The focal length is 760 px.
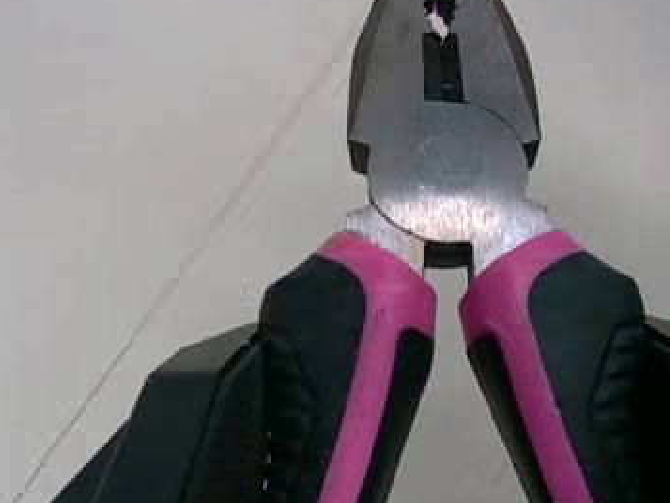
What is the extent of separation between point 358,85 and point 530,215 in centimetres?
3.6

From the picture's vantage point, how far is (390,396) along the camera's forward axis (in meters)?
0.08

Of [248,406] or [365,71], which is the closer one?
[248,406]

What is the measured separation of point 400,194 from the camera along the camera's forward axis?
91 mm

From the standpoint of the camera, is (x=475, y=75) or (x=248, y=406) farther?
(x=475, y=75)

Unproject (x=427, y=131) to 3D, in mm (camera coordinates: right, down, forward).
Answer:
(12, -15, 97)

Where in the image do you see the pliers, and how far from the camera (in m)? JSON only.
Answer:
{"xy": [442, 164], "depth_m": 0.093}

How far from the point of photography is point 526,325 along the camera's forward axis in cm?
7.6

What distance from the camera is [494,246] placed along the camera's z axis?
0.277 feet

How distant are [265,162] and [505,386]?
22.7 centimetres

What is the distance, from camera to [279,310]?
0.09 meters

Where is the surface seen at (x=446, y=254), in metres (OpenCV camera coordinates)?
(0.013, 0.000, 0.088)

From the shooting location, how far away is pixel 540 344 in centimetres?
7.4

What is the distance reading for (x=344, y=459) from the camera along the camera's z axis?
0.08m

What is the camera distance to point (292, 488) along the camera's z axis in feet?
0.24

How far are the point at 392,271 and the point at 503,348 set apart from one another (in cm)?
1.8

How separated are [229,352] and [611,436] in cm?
3.8
